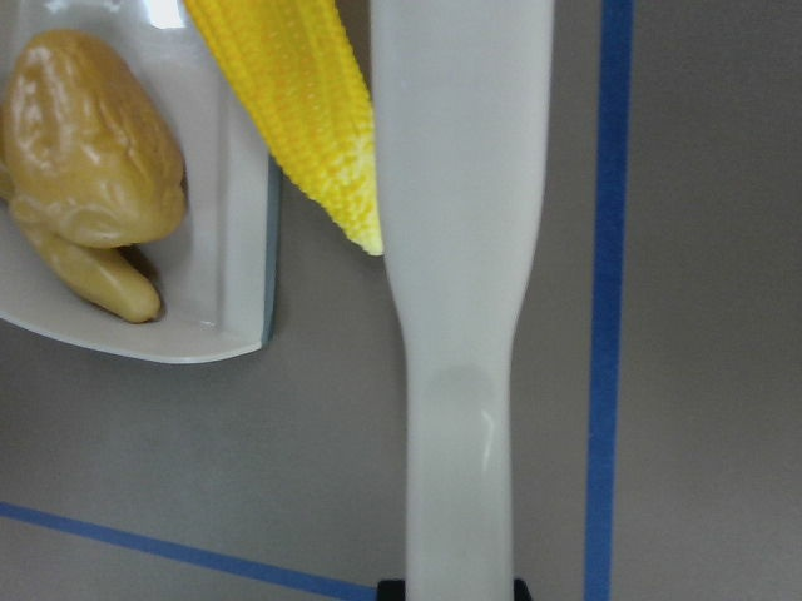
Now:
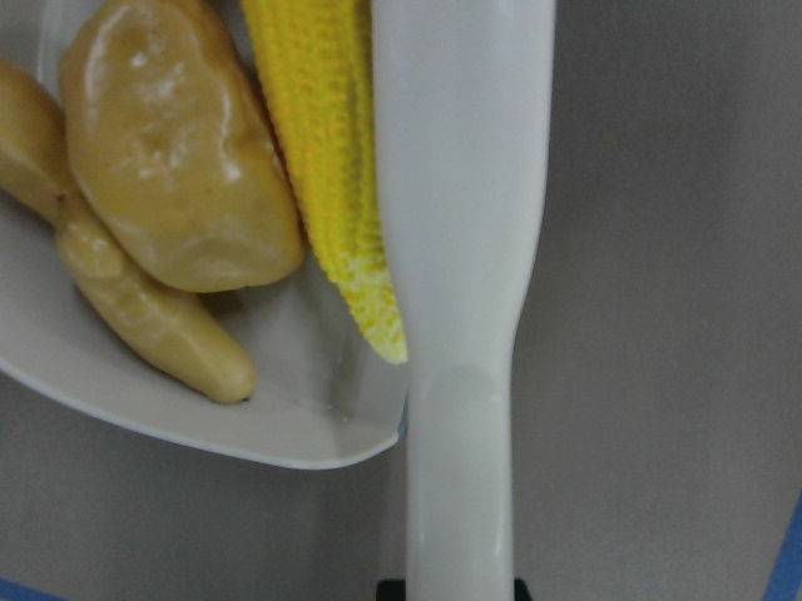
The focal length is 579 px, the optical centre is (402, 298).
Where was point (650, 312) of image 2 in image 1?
hidden
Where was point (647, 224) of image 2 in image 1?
hidden
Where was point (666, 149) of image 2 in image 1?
hidden
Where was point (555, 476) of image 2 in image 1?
[400, 347]
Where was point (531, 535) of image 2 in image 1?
[397, 403]
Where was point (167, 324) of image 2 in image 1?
[91, 279]
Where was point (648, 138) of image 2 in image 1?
hidden
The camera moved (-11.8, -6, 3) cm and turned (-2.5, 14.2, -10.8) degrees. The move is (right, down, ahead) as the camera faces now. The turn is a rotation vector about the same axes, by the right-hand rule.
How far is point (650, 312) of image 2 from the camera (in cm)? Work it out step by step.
Match in image 1: hidden, so can't triangulate
Depth by eye ≈ 19.2 cm
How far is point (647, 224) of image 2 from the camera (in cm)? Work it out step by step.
Match in image 1: hidden, so can't triangulate
Depth by eye ≈ 18.7 cm
